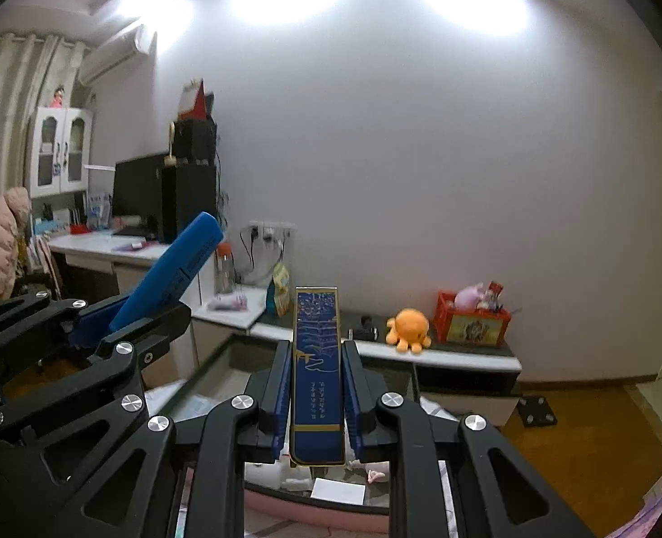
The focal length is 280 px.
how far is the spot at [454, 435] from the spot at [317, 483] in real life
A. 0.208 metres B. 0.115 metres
A
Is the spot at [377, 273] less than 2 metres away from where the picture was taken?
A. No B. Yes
B
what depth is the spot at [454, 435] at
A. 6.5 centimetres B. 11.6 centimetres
A
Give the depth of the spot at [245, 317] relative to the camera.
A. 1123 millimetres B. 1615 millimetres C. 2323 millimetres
A
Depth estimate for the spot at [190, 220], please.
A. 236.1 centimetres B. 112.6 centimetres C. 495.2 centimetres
B
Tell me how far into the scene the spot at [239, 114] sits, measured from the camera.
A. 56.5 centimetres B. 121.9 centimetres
B
